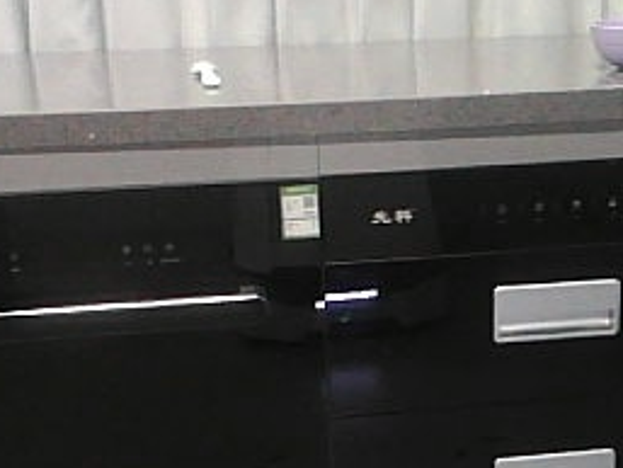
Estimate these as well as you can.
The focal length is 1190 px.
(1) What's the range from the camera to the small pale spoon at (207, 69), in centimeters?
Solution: around 161.2 centimeters
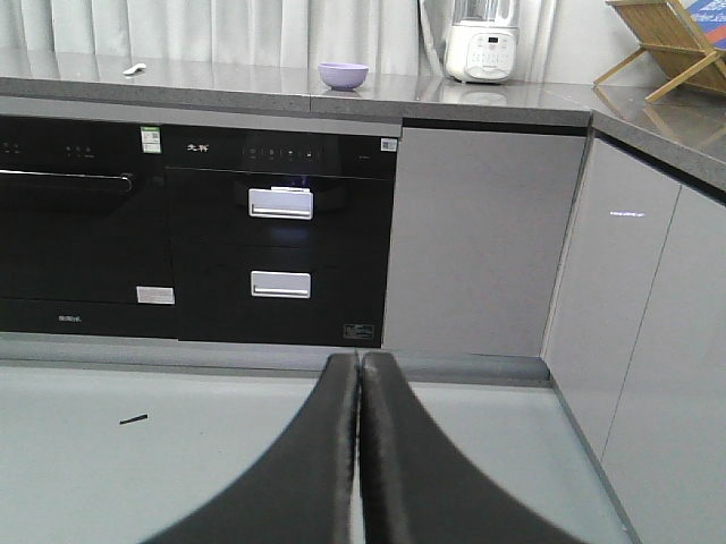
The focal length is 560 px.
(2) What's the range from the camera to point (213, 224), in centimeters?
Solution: around 147.9 centimeters
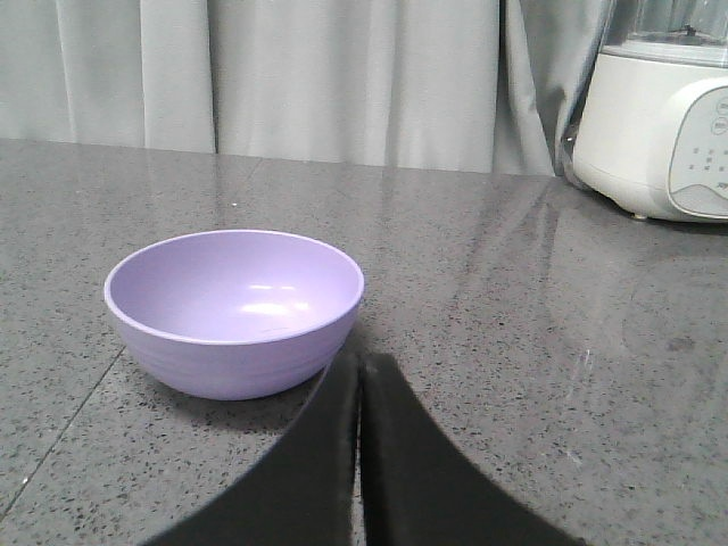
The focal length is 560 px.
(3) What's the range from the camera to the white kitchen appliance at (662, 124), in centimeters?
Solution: around 55.9 centimeters
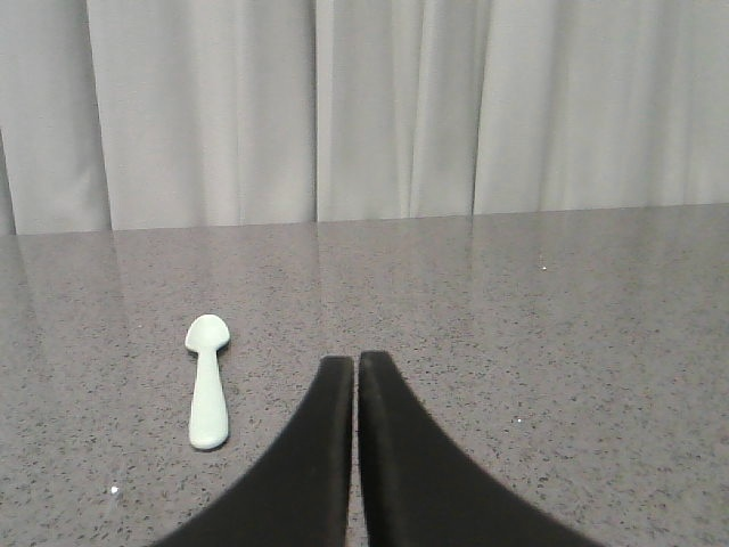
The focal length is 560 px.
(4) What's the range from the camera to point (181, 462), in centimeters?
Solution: around 30.4 centimeters
